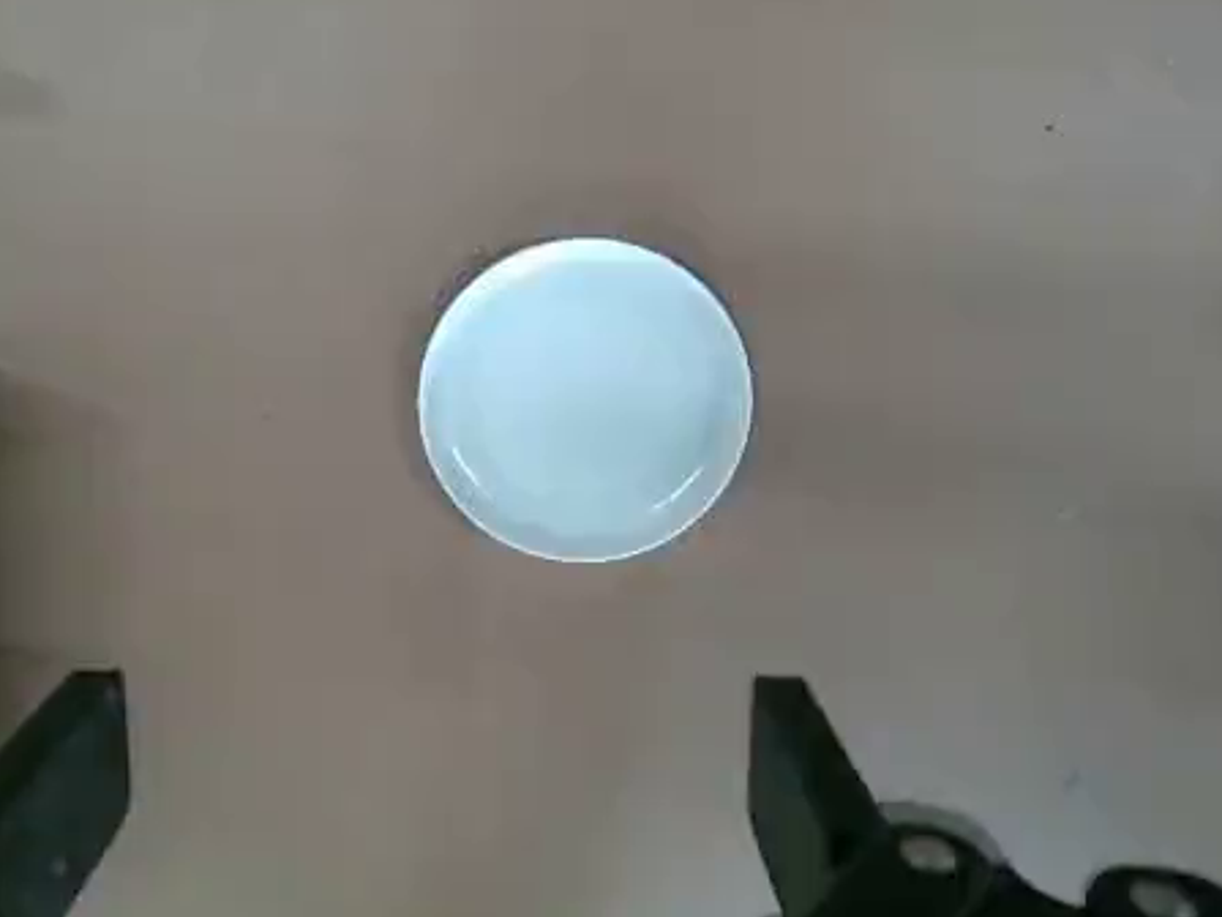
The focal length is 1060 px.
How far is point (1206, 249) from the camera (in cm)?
58.8
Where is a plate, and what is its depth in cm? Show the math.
Position in the image: (585, 380)
Opposite edges: (418, 399), (751, 399)
Size in the image = 751 - 418 = 333 px
Real size ~ 18.5 cm
Distance from the camera = focal length * real size / size in the image = 1060 * 18.5 / 333 = 58.9 cm
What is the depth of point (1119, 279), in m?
0.59
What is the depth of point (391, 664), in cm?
63.9
